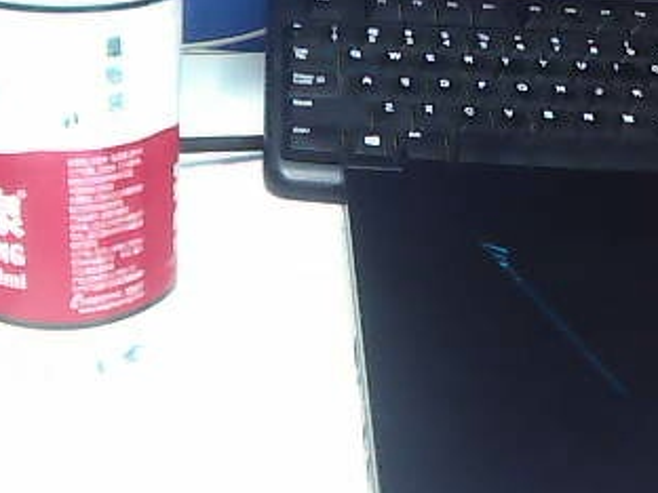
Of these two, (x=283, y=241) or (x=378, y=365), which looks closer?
(x=378, y=365)

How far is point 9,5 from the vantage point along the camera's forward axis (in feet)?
0.731

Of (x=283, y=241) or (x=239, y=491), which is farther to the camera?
(x=283, y=241)

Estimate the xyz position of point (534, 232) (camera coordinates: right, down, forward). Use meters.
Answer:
(0.075, -0.005, 0.350)

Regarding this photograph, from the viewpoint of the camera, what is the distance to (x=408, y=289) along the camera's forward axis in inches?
12.28

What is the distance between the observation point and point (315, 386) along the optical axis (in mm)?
299

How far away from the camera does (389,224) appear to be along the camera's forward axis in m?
0.347

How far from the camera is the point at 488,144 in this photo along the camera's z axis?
0.436m

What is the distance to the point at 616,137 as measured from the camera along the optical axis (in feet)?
1.464

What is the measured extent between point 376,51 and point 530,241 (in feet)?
0.544

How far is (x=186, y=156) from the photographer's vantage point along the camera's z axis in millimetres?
442

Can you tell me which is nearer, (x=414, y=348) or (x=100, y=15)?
(x=100, y=15)

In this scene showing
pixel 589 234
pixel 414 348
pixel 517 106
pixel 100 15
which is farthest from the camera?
pixel 517 106

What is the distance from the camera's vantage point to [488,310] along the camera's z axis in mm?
304

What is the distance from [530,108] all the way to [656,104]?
0.064m

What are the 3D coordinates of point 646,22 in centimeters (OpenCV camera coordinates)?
(17.0, -12.0, 50.7)

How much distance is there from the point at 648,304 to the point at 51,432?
188 mm

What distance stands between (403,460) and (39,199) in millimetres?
114

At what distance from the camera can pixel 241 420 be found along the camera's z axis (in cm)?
28.2

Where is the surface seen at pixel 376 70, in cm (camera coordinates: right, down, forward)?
(2.3, -8.6, 46.3)

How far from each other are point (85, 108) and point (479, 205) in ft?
0.574

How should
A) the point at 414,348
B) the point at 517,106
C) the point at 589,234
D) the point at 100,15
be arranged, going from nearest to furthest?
the point at 100,15 → the point at 414,348 → the point at 589,234 → the point at 517,106

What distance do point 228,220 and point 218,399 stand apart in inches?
4.40
